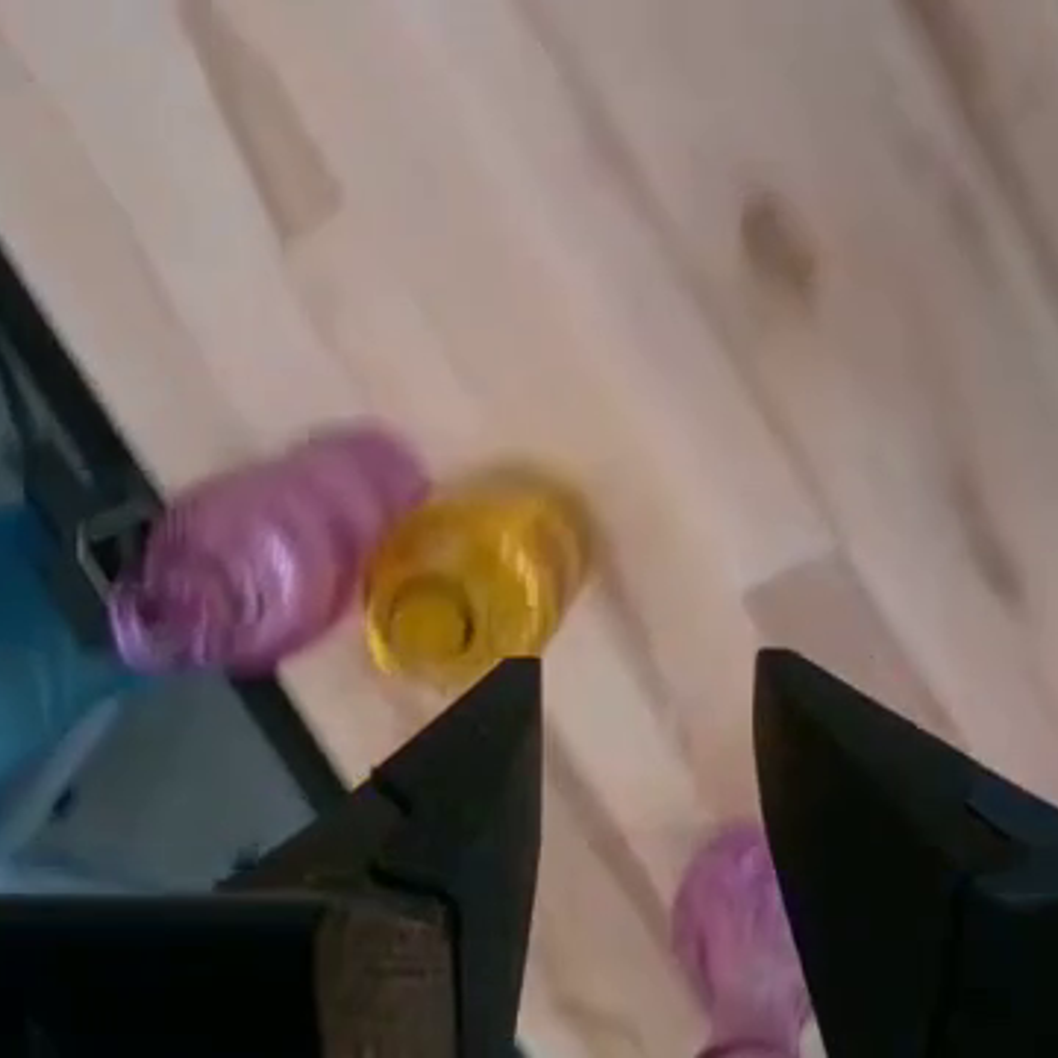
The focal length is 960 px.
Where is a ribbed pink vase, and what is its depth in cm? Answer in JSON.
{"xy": [236, 592], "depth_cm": 27.3}
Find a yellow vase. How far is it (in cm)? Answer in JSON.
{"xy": [477, 562], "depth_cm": 27.7}
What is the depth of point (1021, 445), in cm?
31.1
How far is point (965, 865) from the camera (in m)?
0.061
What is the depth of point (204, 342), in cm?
36.4
